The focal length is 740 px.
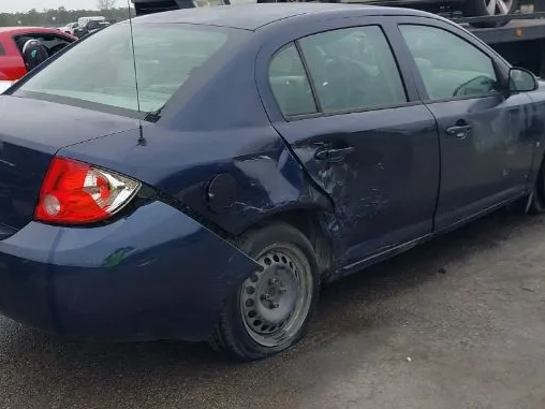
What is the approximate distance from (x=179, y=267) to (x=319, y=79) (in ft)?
4.01

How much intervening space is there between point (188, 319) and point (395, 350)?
103cm

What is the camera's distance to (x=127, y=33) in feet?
12.5

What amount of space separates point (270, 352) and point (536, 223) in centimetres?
267

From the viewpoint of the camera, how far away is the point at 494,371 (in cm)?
319

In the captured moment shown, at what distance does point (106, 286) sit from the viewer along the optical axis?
104 inches

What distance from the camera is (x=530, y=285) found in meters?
4.12

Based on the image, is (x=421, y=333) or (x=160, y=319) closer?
(x=160, y=319)

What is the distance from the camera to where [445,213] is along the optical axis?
414 cm

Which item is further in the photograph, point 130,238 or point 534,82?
point 534,82

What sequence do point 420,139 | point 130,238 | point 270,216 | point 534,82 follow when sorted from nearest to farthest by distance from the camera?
point 130,238, point 270,216, point 420,139, point 534,82

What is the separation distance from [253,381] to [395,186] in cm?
123

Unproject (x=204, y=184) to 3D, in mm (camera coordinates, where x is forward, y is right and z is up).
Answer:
(2822, -262, 78)

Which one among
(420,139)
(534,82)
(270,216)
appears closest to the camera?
(270,216)

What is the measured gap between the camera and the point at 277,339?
3.30 metres

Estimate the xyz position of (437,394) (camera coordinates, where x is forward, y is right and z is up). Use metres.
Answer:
(3.03, 0.65, -0.75)

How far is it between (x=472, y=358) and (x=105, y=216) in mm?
1724

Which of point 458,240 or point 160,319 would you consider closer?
point 160,319

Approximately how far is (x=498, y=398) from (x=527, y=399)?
0.36 ft

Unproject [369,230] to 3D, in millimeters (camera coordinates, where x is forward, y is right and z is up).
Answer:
(3663, 473, -124)

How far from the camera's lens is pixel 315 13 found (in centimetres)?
366

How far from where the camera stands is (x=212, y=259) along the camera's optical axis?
2.86 m

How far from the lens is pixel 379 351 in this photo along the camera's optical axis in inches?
133
